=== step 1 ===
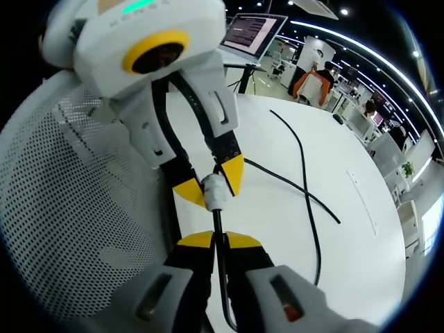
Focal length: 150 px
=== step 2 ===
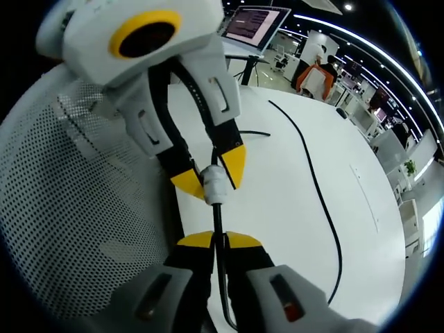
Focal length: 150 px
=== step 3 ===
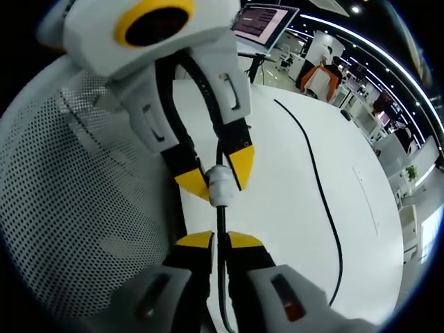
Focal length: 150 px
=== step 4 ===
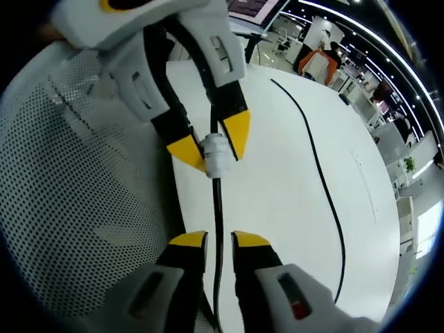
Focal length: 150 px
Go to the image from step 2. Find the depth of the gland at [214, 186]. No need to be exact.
Around 11 cm.

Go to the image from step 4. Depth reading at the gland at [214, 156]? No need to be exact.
Around 11 cm.

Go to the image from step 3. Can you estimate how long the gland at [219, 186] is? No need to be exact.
Around 3 cm.

